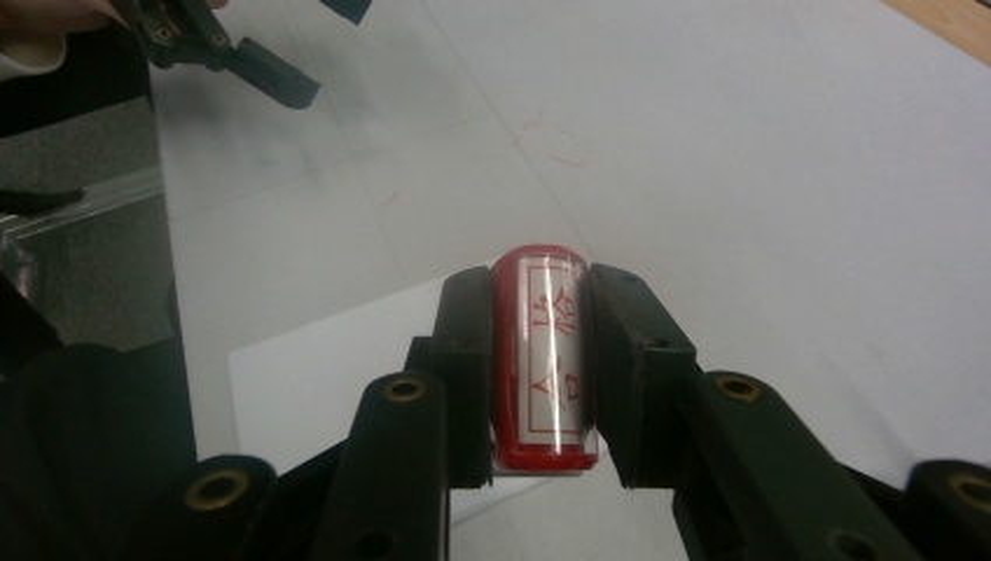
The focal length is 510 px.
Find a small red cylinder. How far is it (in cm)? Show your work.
Pixel: (541, 407)
Opposite edges: (545, 246), (545, 471)
Span in pixels = 471 - 246 = 225 px
Physical span ~ 4.0 cm
Distance from the camera = focal length * physical span / span in pixels = 510 * 4.0 / 225 = 9.1 cm
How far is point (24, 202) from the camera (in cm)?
105.7
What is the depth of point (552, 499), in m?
0.197
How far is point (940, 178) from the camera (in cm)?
27.8
